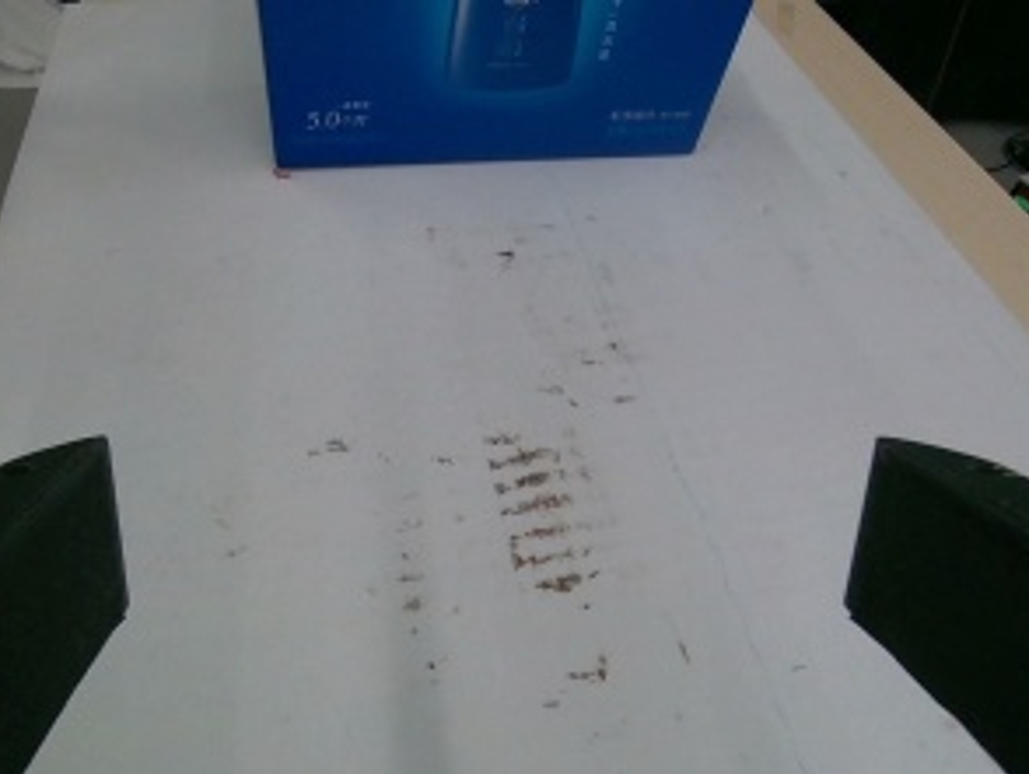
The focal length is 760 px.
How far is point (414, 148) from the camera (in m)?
0.42
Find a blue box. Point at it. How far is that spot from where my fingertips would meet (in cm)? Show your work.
Where the fingertips would meet: at (475, 463), depth ≈ 11.2 cm
Blue box: at (407, 78), depth ≈ 38.8 cm
Ahead = object depth - fingertip depth = 38.8 - 11.2 = 27.6 cm
Right of the fingertips ≈ -1.3 cm
Down from the fingertips ≈ -18.0 cm
Total distance = √(ahead² + right² + down²) = √(27.6² + (-1.3)² + (-18.0)²) = 33.0 cm
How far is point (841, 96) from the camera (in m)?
0.51
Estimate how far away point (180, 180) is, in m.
0.41
